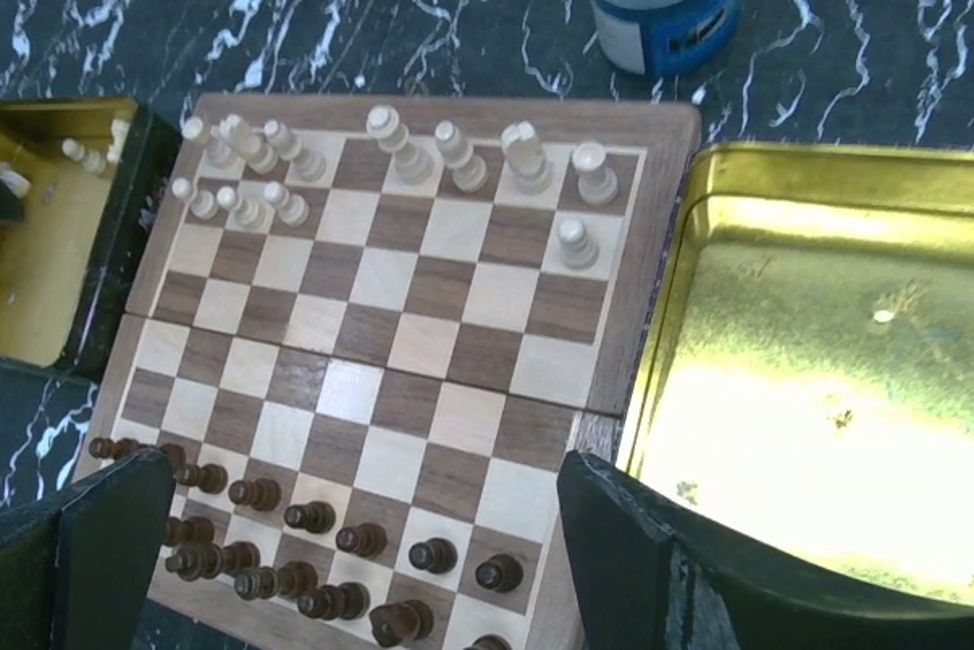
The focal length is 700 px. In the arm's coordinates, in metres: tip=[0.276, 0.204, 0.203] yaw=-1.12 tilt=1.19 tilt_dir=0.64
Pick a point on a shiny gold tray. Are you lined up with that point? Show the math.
Shiny gold tray: pixel (855, 408)
Going straight down, the gripper lands at: (536, 523)
Offset right in the picture: about 0.125 m
Offset up in the picture: about 0.041 m
Picture right, in the arm's axes = (cos(yaw), sin(yaw)) = (cos(-1.12), sin(-1.12)) = (0.436, -0.900)
Picture up, in the arm's axes = (-sin(yaw), cos(yaw)) = (0.900, 0.436)
Move = offset right * picture right + offset up * picture up = 0.125 * (0.436, -0.900) + 0.041 * (0.900, 0.436) = (0.091, -0.095) m
Target = tip + move = (0.276, 0.204) + (0.091, -0.095) = (0.367, 0.109) m
Distance to move = sqrt(0.091^2 + (-0.095)^2) = 0.132 m
Lined up (within 0.02 m)? 0.132 >= 0.02, so no
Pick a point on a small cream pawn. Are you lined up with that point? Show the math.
Small cream pawn: pixel (574, 238)
Going straight down, the gripper lands at: (536, 523)
Offset right in the picture: about 0.029 m
Offset up in the picture: about 0.111 m
Picture right, in the arm's axes = (cos(yaw), sin(yaw)) = (cos(-1.12), sin(-1.12)) = (0.436, -0.900)
Picture up, in the arm's axes = (-sin(yaw), cos(yaw)) = (0.900, 0.436)
Move = offset right * picture right + offset up * picture up = 0.029 * (0.436, -0.900) + 0.111 * (0.900, 0.436) = (0.113, 0.022) m
Target = tip + move = (0.276, 0.204) + (0.113, 0.022) = (0.389, 0.226) m
Distance to move = sqrt(0.113^2 + 0.022^2) = 0.115 m
Lined up (within 0.02 m)? 0.115 >= 0.02, so no
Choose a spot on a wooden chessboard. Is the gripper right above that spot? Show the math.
Wooden chessboard: pixel (373, 353)
Going straight down, the gripper lands at: (536, 523)
Offset right in the picture: about -0.073 m
Offset up in the picture: about 0.083 m
Picture right, in the arm's axes = (cos(yaw), sin(yaw)) = (cos(-1.12), sin(-1.12)) = (0.436, -0.900)
Picture up, in the arm's axes = (-sin(yaw), cos(yaw)) = (0.900, 0.436)
Move = offset right * picture right + offset up * picture up = -0.073 * (0.436, -0.900) + 0.083 * (0.900, 0.436) = (0.043, 0.102) m
Target = tip + move = (0.276, 0.204) + (0.043, 0.102) = (0.319, 0.306) m
Distance to move = sqrt(0.043^2 + 0.102^2) = 0.111 m
Lined up (within 0.02 m)? 0.111 >= 0.02, so no
